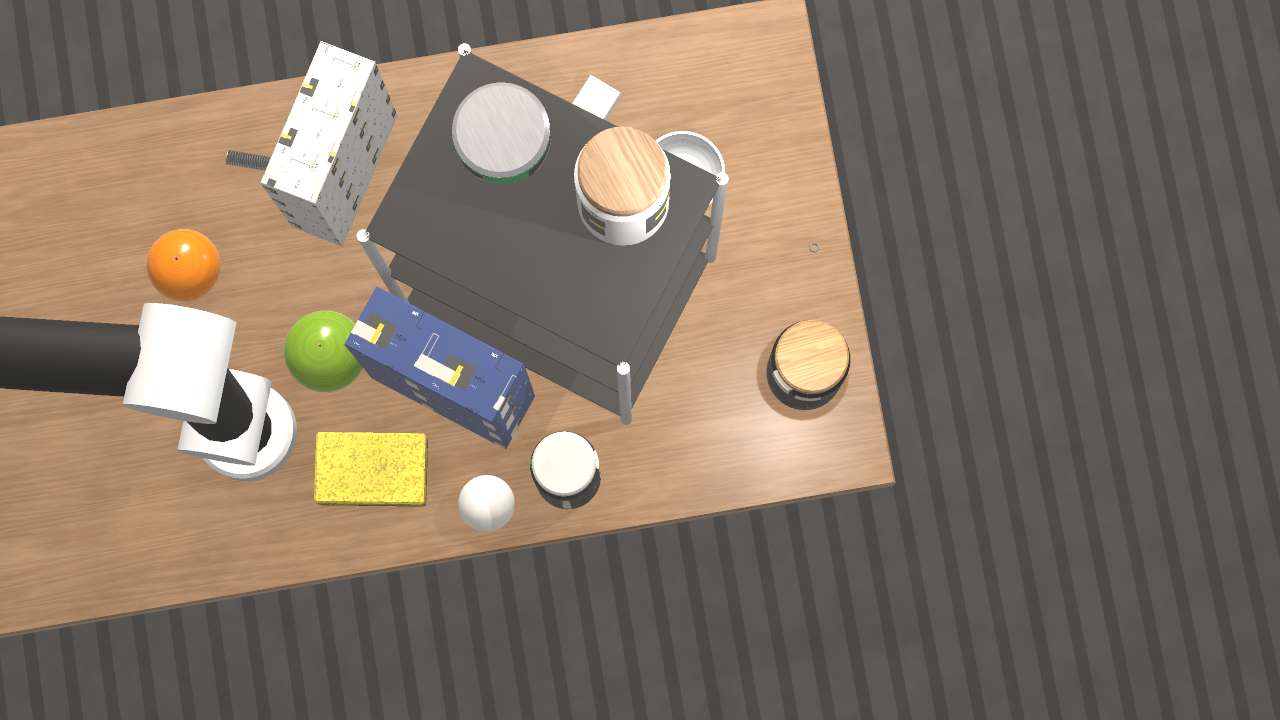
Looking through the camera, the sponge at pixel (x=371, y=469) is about 2.31 m away.
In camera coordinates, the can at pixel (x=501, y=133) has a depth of 1.99 m.
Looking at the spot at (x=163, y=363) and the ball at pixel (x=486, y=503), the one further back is the ball at pixel (x=486, y=503).
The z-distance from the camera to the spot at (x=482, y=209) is 2.02 m.
